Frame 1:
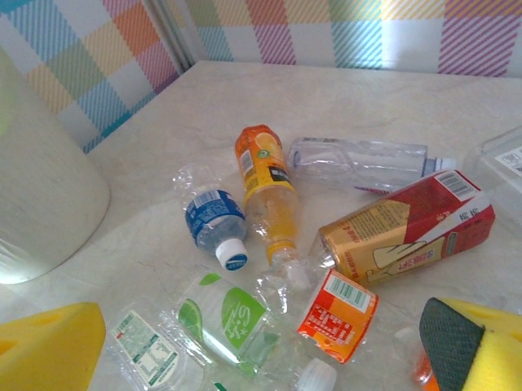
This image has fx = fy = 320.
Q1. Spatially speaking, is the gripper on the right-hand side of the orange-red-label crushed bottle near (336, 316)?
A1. No.

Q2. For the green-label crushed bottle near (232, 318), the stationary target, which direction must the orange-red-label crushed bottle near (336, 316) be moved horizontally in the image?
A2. Left.

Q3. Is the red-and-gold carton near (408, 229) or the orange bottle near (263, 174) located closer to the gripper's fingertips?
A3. The red-and-gold carton.

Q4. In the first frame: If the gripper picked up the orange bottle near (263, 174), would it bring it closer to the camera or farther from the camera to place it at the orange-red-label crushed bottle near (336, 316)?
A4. Closer.

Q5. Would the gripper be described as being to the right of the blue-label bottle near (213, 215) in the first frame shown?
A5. Yes.

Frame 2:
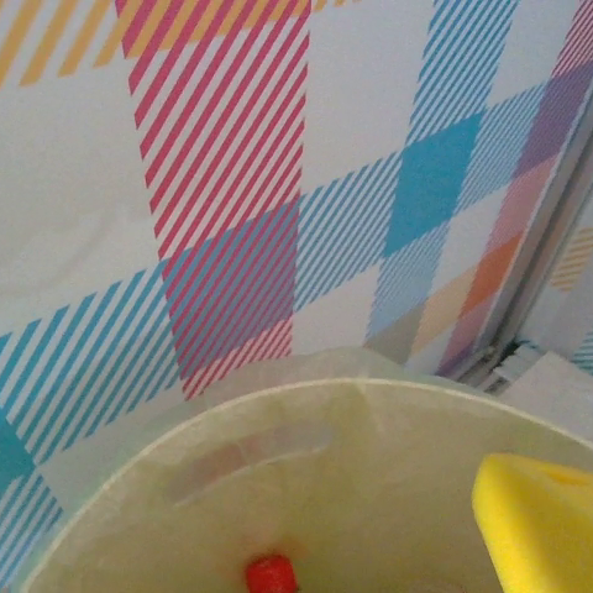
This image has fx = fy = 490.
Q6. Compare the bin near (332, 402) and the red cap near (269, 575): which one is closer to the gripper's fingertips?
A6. The bin.

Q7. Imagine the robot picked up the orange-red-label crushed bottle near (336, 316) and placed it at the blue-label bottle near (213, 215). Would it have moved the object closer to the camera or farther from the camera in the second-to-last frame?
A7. Farther.

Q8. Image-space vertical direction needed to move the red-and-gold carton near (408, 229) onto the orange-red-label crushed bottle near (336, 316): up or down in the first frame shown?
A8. Down.

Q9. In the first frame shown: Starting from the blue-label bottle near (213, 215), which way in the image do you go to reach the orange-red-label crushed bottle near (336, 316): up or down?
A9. Down.

